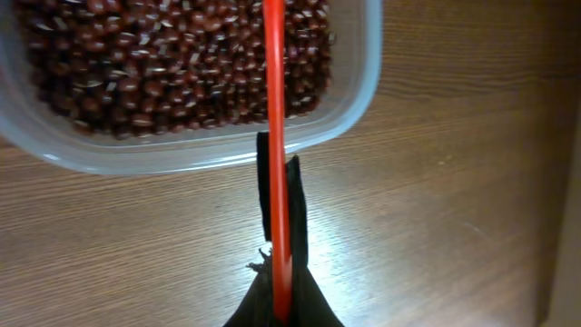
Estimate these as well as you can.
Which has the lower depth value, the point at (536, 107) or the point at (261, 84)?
the point at (261, 84)

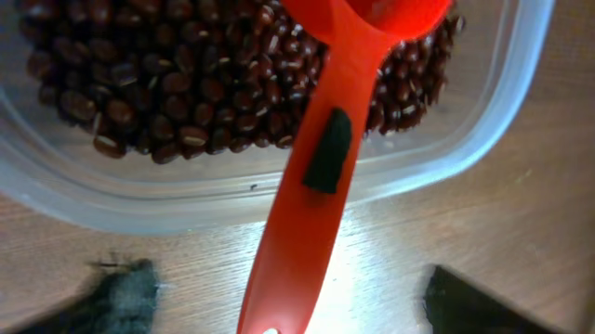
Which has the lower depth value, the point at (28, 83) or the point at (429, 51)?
the point at (28, 83)

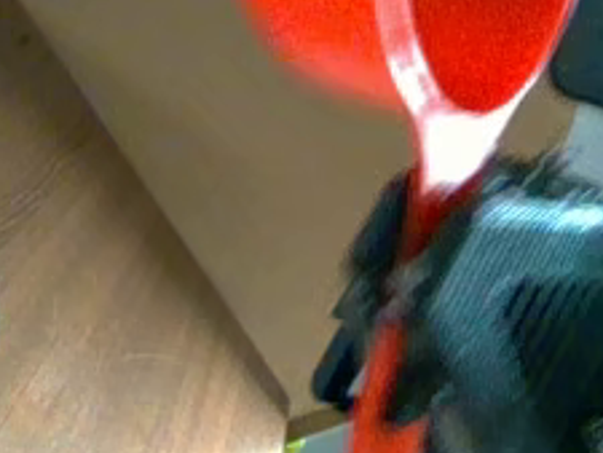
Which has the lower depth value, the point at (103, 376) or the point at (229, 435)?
the point at (103, 376)

